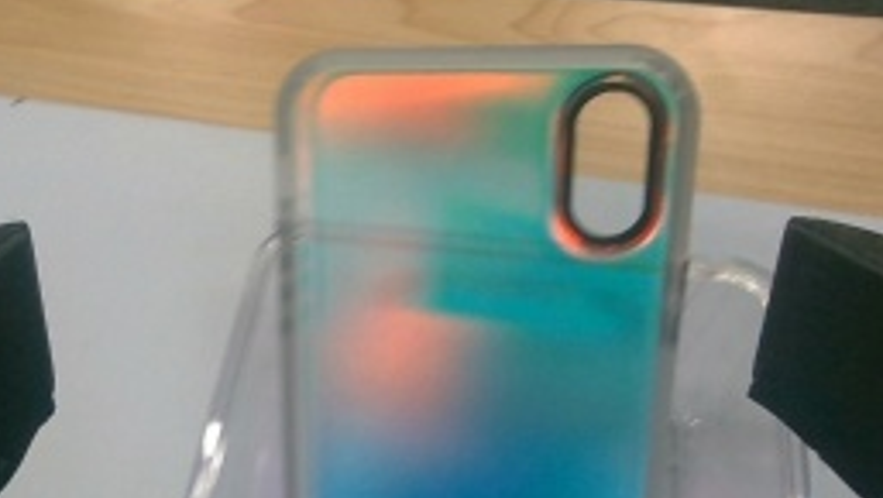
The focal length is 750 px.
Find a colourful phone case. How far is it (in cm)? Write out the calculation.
Pixel: (479, 321)
Opposite edges: (286, 362), (668, 362)
Apparent span = 668 - 286 = 382 px
Real span ~ 6.9 cm
Depth = focal length * real span / apparent span = 750 * 6.9 / 382 = 13.5 cm
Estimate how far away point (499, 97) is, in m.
0.132
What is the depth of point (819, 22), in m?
0.276
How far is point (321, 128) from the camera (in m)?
0.138
